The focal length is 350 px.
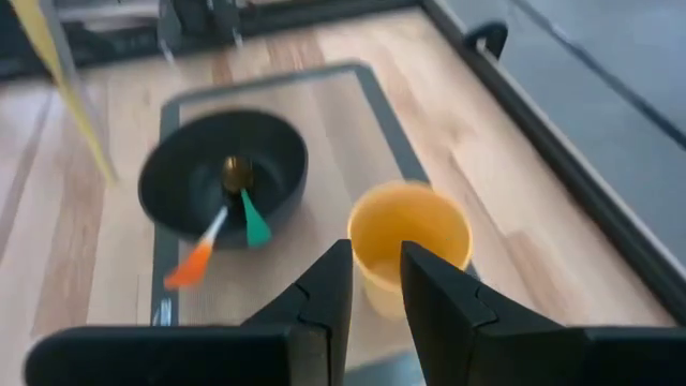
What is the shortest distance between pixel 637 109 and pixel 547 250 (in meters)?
1.809

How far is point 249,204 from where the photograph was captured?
0.297m

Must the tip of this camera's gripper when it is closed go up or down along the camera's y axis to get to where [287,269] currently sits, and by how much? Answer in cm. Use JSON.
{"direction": "down", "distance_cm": 5.1}

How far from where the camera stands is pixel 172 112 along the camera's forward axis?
455 millimetres

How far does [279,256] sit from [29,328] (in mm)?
222

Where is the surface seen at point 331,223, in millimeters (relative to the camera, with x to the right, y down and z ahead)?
(-14, 28, 352)

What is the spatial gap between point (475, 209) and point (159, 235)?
0.322 meters

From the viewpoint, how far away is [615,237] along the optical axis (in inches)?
12.80

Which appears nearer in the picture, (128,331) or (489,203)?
(128,331)

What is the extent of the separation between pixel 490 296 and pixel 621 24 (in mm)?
2749

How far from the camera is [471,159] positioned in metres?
0.395

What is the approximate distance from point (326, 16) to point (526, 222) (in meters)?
0.437

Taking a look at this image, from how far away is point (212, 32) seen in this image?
522mm

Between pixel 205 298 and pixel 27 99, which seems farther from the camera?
pixel 27 99

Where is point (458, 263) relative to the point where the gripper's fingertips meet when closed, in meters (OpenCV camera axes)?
(0.062, 0.025, 0.113)

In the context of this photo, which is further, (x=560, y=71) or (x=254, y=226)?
(x=560, y=71)

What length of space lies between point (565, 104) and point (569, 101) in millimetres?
33

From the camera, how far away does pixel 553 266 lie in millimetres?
319

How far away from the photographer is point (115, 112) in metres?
0.459

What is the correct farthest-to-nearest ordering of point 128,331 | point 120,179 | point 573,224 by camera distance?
point 120,179 → point 573,224 → point 128,331

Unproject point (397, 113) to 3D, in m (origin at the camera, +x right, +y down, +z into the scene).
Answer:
(0.066, -0.104, 0.441)

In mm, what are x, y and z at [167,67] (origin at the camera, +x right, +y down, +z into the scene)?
(-262, -190, 512)

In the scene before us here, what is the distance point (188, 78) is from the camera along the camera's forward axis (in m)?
0.494

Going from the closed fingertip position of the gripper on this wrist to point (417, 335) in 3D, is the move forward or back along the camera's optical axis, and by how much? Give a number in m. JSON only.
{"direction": "back", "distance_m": 0.021}

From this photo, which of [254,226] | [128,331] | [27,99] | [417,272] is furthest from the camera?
[27,99]

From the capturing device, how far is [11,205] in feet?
1.237

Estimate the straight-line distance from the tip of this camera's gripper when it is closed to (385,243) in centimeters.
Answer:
19.2
